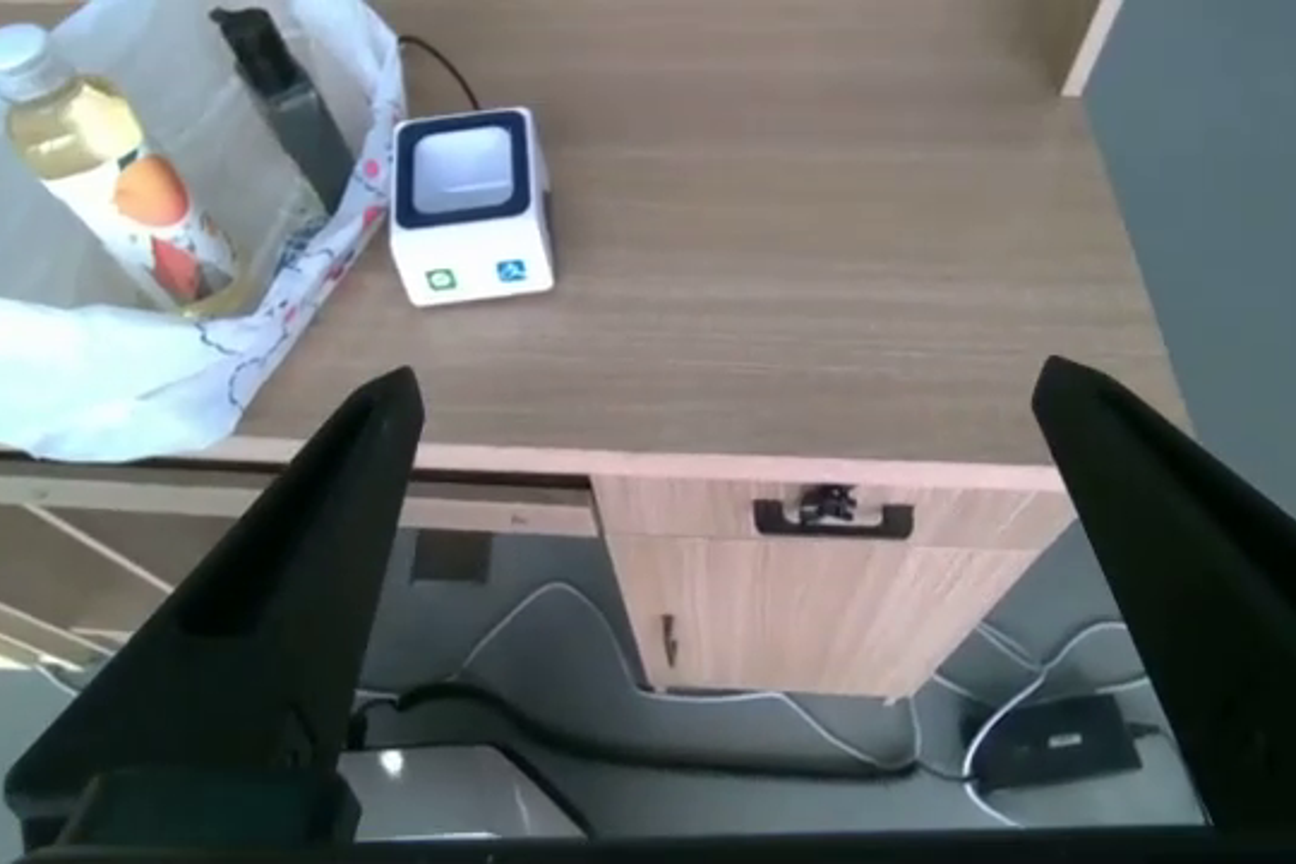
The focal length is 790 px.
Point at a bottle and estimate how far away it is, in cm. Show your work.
Position in the image: (80, 142)
Opposite edges: (68, 205), (152, 141)
Size in the image = √((152 - 68)² + (205 - 141)²) = 106 px
Real size ≈ 6.1 cm
Distance from the camera = focal length × real size / size in the image = 790 × 6.1 / 106 = 45.5 cm
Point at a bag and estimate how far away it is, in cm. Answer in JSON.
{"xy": [92, 382], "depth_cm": 44.3}
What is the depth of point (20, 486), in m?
0.619
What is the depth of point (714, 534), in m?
0.607
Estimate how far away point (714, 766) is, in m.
1.070
